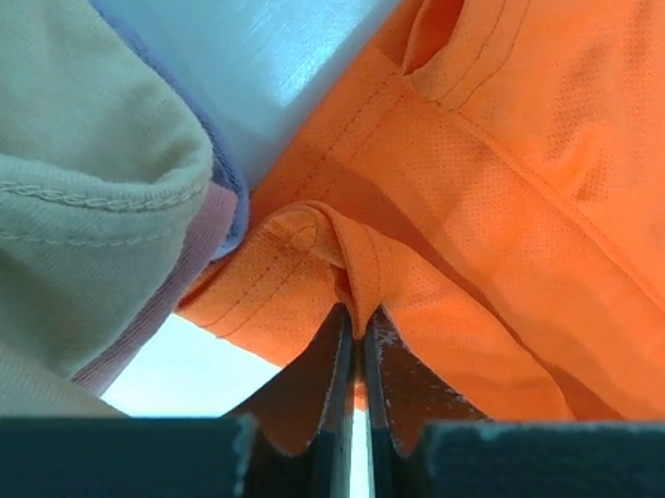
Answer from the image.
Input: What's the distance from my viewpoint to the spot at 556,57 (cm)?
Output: roughly 15.0 centimetres
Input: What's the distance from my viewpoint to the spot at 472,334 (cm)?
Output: roughly 18.3 centimetres
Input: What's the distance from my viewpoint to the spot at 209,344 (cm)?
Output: roughly 18.3 centimetres
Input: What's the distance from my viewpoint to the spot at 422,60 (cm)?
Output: roughly 14.3 centimetres
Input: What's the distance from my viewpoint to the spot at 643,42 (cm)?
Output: roughly 15.5 centimetres
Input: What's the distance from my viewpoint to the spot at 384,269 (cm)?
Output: roughly 15.4 centimetres
